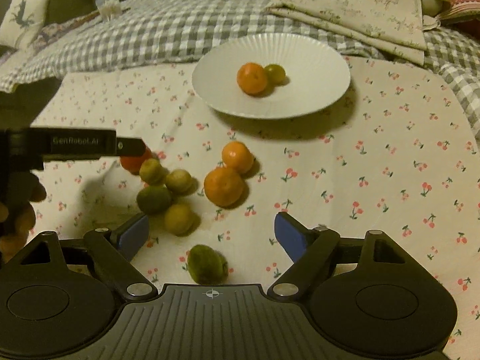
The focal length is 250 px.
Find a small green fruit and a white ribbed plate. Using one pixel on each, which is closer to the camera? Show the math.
Small green fruit: pixel (154, 199), depth ≈ 23.7 cm
White ribbed plate: pixel (317, 71), depth ≈ 31.5 cm
Depths: 23.7 < 31.5
Answer: small green fruit
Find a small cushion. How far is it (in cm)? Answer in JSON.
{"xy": [22, 24], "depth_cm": 89.8}
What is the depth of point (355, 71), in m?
0.312
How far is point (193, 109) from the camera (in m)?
0.342
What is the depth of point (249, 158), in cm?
24.5
